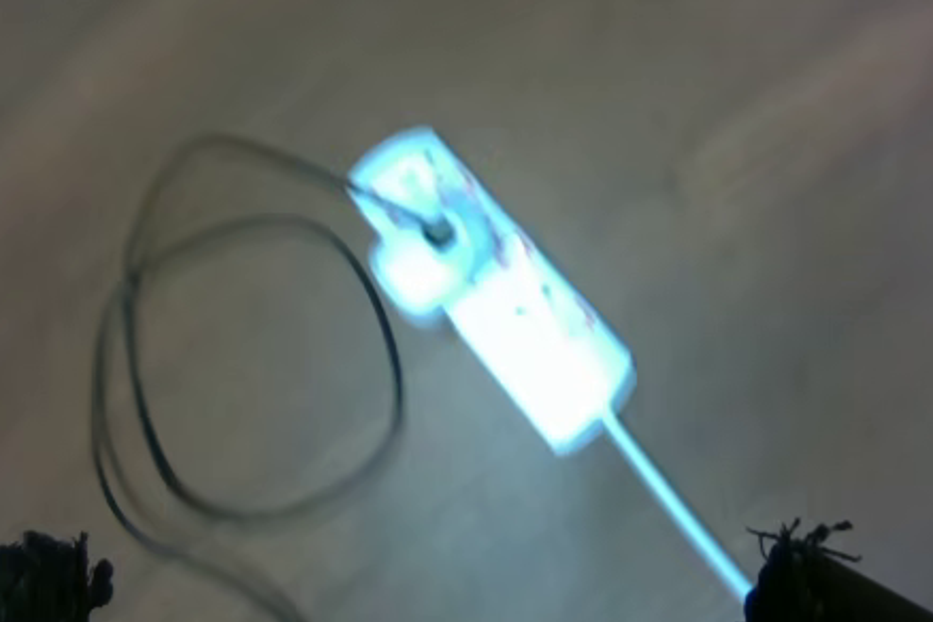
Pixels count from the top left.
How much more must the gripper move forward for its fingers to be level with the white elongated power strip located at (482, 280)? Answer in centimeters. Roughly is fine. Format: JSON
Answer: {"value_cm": 31}
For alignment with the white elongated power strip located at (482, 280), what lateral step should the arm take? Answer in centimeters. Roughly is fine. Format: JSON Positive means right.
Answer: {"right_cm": 3}
